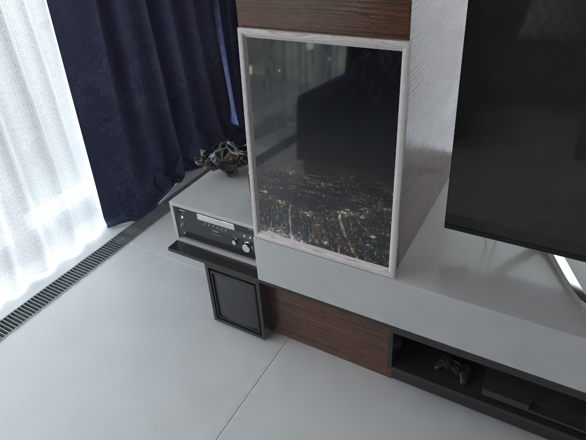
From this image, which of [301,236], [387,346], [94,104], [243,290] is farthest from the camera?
[94,104]

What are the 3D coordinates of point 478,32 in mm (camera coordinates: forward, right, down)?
(1236, 464, -468)

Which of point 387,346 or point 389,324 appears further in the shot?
point 387,346

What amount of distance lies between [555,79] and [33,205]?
2.18 m

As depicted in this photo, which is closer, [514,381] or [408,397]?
[514,381]

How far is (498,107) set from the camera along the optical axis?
1.31 meters

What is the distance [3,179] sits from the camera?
218cm

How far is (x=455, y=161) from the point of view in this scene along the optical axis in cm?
146

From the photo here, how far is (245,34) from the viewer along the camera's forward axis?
1.39 metres

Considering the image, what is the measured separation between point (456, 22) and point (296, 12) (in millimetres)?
574

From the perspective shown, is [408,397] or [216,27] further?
[216,27]

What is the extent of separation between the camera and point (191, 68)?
3001 millimetres

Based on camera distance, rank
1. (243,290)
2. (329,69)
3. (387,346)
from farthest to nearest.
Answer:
(243,290), (387,346), (329,69)

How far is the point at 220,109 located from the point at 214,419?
2.13 meters

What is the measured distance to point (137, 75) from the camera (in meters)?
2.65

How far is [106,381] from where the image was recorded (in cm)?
194

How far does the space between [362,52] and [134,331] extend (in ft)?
4.88

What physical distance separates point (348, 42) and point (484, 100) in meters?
0.40

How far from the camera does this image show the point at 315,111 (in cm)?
140

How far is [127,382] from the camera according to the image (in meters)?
1.93

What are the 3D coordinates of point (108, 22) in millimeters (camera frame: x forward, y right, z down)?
(2417, -902, -964)

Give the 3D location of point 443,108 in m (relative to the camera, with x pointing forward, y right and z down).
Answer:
(1.66, 0.50, -0.37)

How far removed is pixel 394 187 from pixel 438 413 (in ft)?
2.72
